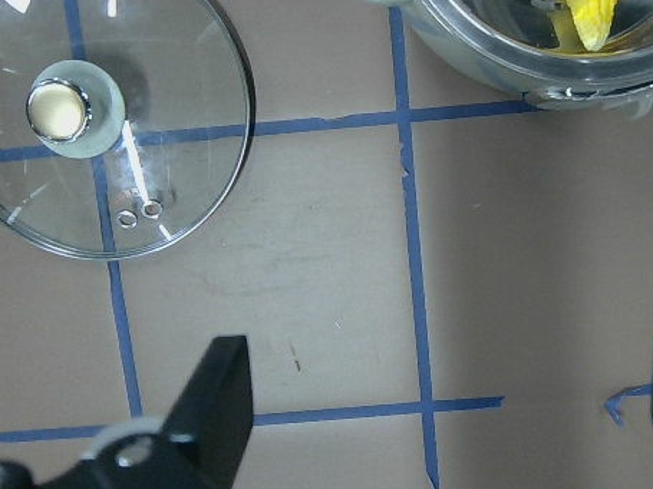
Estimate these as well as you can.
To grasp the lid at 95,105, the jaws have to slide left.
